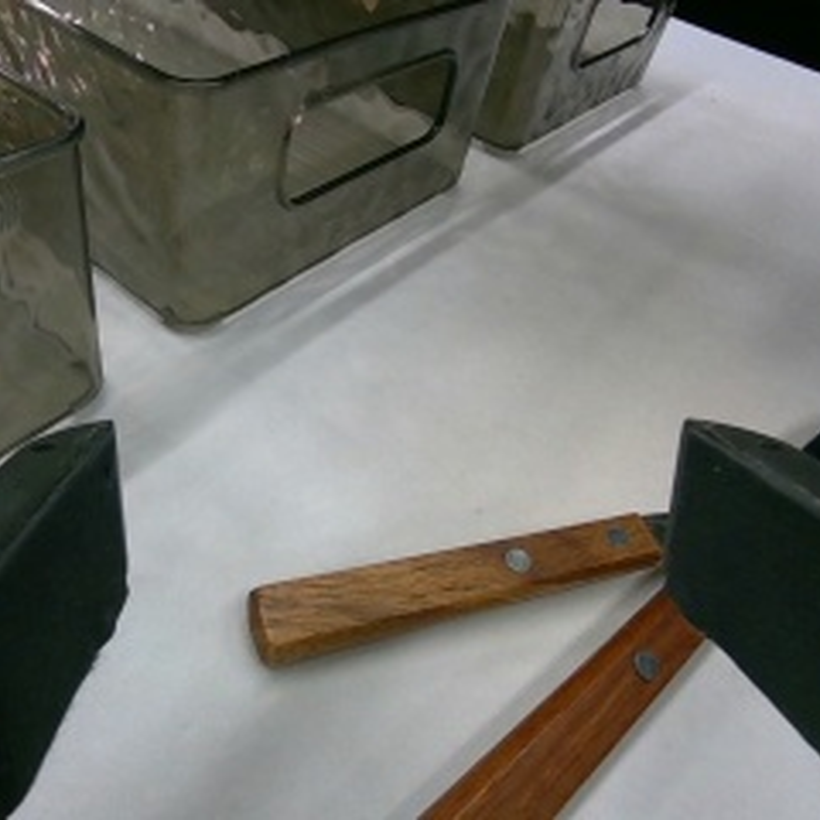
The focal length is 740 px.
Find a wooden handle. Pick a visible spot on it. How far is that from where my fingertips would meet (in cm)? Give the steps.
Where the fingertips would meet: at (401, 459), depth ≈ 11.4 cm
Wooden handle: at (326, 613), depth ≈ 15.7 cm
Ahead = object depth − fingertip depth = 15.7 − 11.4 = 4.3 cm
Right of the fingertips ≈ -1.2 cm
Down from the fingertips ≈ 3.5 cm
Total distance = √(ahead² + right² + down²) = √(4.3² + (-1.2)² + 3.5²) = 5.7 cm
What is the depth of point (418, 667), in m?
0.16
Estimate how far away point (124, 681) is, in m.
0.15
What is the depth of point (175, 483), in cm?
18.6
